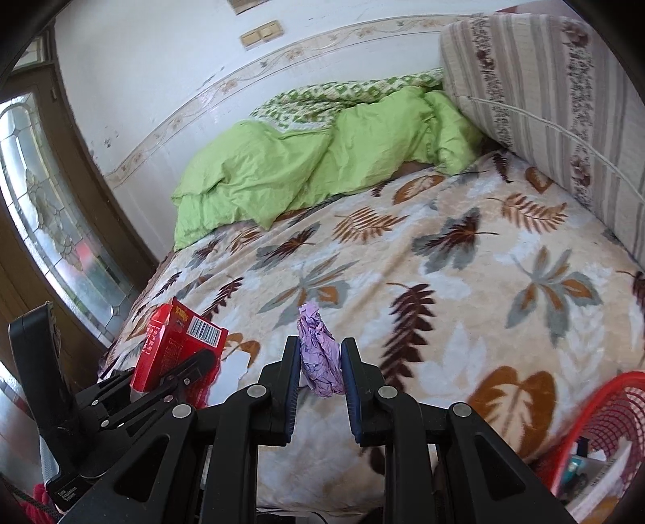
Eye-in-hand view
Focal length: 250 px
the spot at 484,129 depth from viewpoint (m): 0.464
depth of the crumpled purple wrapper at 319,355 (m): 0.118
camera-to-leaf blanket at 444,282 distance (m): 0.291
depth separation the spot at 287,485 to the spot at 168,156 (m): 0.731
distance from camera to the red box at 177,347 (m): 0.157
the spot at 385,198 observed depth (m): 0.548
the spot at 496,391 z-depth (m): 0.165
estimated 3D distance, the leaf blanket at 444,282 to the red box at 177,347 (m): 0.301
